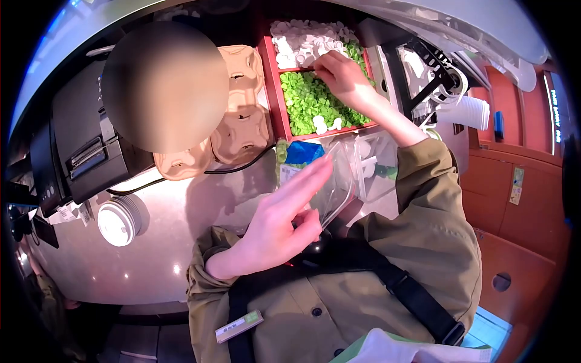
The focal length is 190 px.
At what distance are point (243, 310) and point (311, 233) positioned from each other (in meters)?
0.153

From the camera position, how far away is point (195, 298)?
0.819ft

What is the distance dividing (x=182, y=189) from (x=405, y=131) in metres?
0.387

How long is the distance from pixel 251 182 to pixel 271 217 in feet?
0.657

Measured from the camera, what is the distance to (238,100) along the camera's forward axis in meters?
0.285

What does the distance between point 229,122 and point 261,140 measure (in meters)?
0.057

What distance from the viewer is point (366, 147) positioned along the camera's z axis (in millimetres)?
387

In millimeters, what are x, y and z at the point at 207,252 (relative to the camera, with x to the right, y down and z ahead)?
(-151, 124, 290)

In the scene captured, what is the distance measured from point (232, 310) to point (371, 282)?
0.190 meters

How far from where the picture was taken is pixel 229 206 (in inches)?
13.45

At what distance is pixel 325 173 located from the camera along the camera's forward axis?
0.176 metres

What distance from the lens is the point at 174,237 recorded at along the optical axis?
0.992ft

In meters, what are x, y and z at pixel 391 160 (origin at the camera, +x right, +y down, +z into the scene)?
(0.221, -0.048, 0.378)

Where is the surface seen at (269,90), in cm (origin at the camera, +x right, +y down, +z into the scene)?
(-4.3, -16.9, 31.1)

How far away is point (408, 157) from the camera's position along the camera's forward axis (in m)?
0.268

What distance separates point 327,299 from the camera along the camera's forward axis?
19.6 centimetres

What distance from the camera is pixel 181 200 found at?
29.8 centimetres
